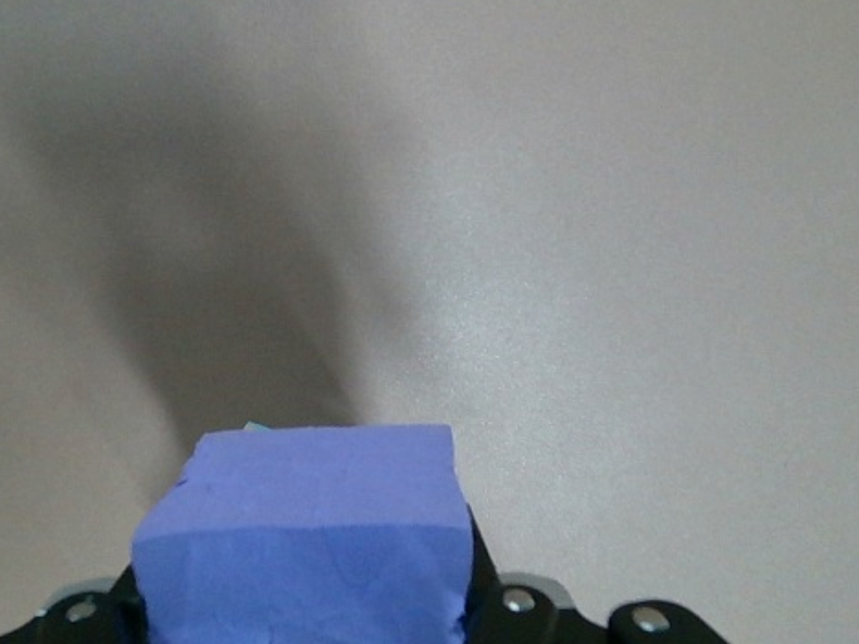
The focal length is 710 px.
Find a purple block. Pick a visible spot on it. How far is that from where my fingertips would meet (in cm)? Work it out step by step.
Where the fingertips would meet: pixel (320, 531), depth ≈ 16.4 cm
Purple block: pixel (303, 562), depth ≈ 12.3 cm
Ahead = object depth − fingertip depth = 12.3 − 16.4 = -4.1 cm
Right of the fingertips ≈ 0.0 cm
Down from the fingertips ≈ -0.9 cm
Distance = √(ahead² + right² + down²) = √((-4.1)² + 0.0² + (-0.9)²) = 4.2 cm
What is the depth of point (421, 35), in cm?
24.5
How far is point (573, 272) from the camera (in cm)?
25.6
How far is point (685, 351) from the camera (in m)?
0.261
